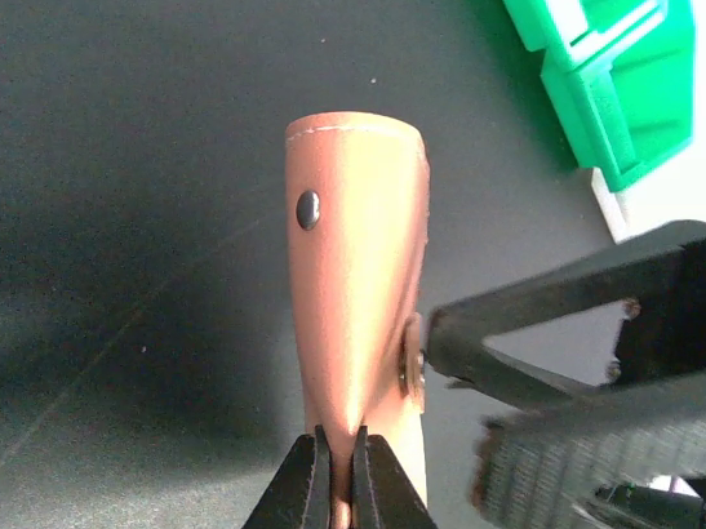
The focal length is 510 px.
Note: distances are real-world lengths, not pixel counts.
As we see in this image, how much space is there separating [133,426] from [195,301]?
1.52 inches

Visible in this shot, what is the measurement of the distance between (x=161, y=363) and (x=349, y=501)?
0.080 meters

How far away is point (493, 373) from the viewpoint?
12.9 cm

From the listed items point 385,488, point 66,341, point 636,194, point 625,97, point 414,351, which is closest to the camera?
point 385,488

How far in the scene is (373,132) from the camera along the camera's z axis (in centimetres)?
8.5

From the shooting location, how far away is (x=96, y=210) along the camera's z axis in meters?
0.130

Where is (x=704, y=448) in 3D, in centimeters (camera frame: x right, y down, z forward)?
(4.8, 2.5, 6.9)

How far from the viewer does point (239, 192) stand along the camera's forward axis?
16.5 cm

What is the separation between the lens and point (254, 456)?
0.160 metres

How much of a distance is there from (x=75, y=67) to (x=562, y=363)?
1.141 feet

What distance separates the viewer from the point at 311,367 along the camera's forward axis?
3.29 inches

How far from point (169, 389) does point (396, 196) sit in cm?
9.2

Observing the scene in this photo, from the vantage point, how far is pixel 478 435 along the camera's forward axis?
0.875 ft

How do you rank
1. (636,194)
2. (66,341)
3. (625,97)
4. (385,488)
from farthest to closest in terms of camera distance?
(625,97), (636,194), (66,341), (385,488)

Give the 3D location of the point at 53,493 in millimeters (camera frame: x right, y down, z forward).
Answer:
(-72, 55, 116)

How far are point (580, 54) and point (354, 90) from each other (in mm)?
194

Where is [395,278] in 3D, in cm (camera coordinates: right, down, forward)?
(0.7, 0.2, 8.8)

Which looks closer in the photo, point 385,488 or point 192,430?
point 385,488

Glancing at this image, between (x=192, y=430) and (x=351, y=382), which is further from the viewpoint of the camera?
(x=192, y=430)

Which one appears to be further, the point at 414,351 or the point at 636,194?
the point at 636,194

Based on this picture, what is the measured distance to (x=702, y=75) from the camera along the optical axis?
0.475 m

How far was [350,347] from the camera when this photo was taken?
3.25 inches

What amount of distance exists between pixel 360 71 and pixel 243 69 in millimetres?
64
